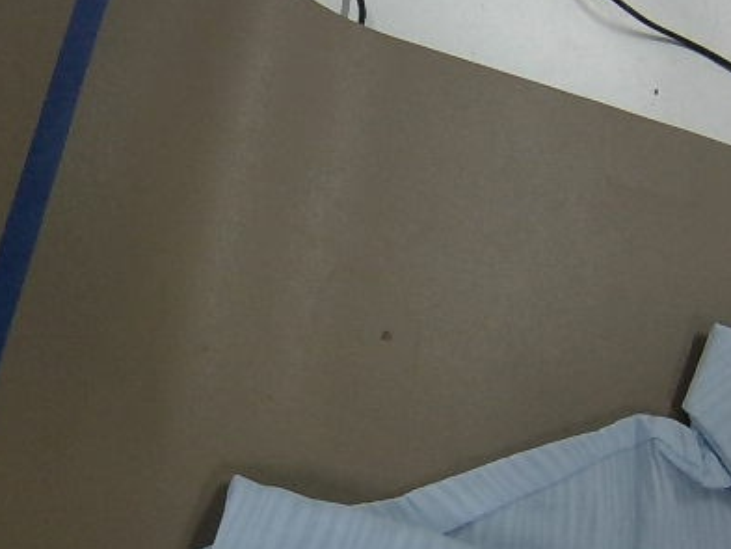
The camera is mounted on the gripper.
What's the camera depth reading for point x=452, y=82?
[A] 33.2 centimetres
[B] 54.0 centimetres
[A]
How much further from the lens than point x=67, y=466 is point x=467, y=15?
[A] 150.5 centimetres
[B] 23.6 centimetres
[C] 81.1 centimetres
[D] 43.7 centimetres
[B]
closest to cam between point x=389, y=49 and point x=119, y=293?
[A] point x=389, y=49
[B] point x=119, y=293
[B]
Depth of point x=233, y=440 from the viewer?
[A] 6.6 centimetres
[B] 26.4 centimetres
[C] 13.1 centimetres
[B]
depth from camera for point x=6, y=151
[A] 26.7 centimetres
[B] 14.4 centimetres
[A]
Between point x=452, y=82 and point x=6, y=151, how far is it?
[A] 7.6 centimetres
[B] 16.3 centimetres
[B]
